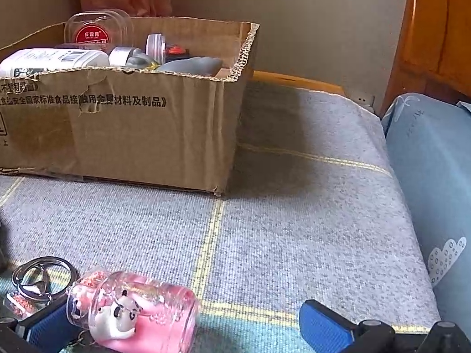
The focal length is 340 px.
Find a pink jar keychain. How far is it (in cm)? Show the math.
Pixel: (145, 319)
Opposite edges: (120, 352), (141, 275)
Size in the image = √((141 − 120)² + (352 − 275)²) = 80 px
Actual size ≈ 2.9 cm
Depth = focal length × actual size ÷ size in the image = 340 × 2.9 ÷ 80 = 12.3 cm
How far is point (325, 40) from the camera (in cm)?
91.2
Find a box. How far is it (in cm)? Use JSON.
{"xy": [165, 129], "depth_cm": 18.4}
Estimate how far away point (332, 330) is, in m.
0.11
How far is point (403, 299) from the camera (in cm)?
15.7
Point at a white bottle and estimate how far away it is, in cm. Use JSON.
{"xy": [31, 61], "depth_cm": 20.9}
